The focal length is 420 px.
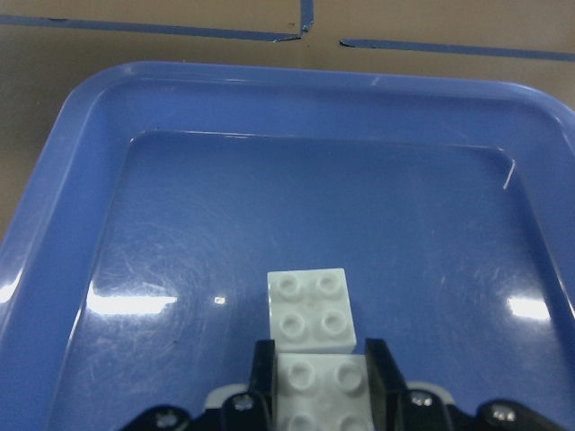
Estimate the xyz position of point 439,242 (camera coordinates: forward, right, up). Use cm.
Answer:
(20.6, 7.3, -1.5)

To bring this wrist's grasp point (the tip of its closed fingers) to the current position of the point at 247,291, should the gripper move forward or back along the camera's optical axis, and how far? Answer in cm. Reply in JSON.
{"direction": "forward", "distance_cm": 2.6}

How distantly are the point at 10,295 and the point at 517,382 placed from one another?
0.648 ft

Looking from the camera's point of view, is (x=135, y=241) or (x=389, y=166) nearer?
(x=135, y=241)

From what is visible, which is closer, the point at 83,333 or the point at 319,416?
the point at 319,416

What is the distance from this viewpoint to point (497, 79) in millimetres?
284

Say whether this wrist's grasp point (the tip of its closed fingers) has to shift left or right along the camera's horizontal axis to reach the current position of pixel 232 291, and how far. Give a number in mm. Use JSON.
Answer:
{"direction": "left", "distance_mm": 38}

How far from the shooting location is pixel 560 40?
0.316m

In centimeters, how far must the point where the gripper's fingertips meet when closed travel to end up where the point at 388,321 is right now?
4.0

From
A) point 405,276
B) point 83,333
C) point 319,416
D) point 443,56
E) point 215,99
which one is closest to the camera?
point 319,416

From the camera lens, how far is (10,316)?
0.471 feet

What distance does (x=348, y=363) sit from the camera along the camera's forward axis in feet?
0.468

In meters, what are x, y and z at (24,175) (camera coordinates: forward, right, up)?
(0.216, -0.140, 0.019)

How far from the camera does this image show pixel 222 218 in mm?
206

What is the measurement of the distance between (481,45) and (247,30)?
0.172 meters

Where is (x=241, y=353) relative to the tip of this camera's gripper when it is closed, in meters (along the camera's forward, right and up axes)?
(0.010, -0.032, 0.002)

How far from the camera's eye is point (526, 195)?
225 mm

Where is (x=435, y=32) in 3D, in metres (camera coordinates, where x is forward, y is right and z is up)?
(0.312, 0.107, 0.135)

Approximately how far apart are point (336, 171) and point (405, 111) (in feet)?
0.166

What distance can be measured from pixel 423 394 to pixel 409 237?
104mm

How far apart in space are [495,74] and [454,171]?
105 mm

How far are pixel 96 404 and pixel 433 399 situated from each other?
0.123 meters

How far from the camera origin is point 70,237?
0.582 ft

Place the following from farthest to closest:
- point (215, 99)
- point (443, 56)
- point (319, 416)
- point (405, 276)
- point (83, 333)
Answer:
1. point (443, 56)
2. point (215, 99)
3. point (405, 276)
4. point (83, 333)
5. point (319, 416)

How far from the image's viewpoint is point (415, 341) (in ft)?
0.580

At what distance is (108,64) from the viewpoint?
269mm

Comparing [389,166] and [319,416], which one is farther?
[389,166]
